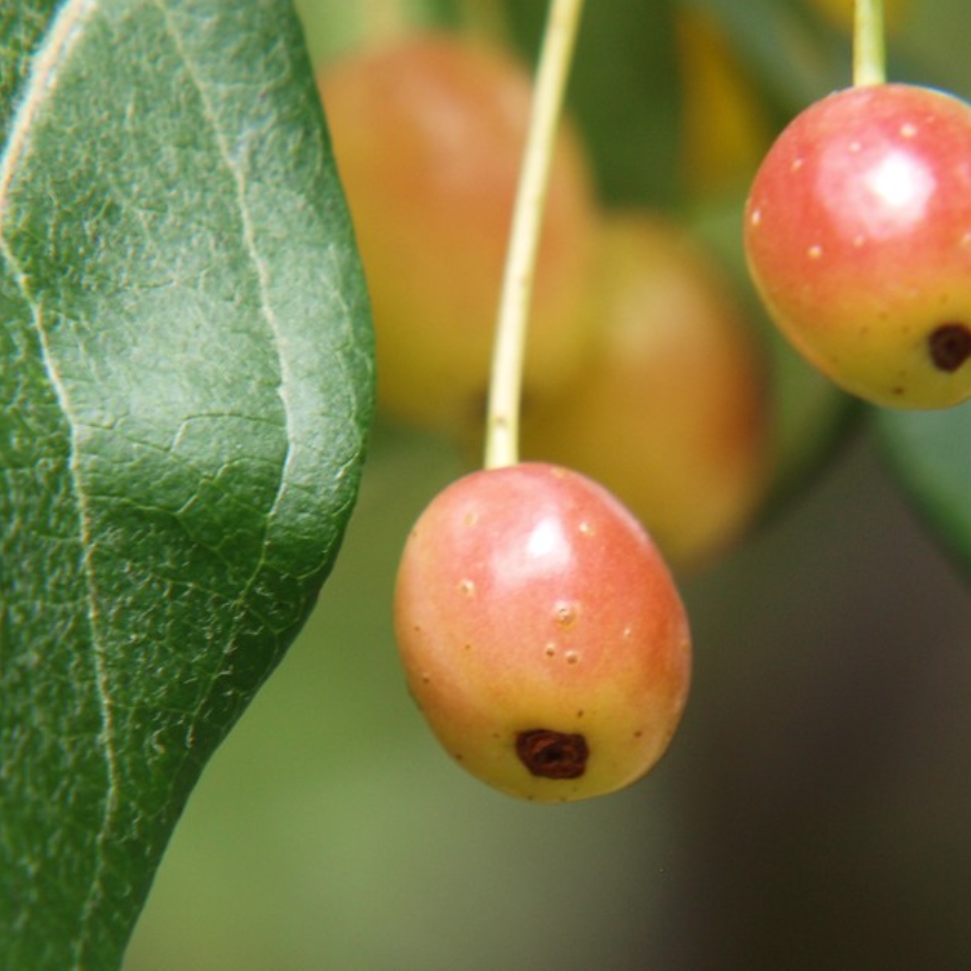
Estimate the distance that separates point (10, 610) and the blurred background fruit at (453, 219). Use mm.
The distance is about 26 millimeters.
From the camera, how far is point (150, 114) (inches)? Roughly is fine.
Approximately 3 inches.
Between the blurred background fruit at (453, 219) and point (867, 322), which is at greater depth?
Farther: the blurred background fruit at (453, 219)
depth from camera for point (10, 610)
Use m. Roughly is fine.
Roughly 0.07 meters from the viewpoint.
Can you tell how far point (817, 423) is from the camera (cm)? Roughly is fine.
Somewhere near 10 centimeters.
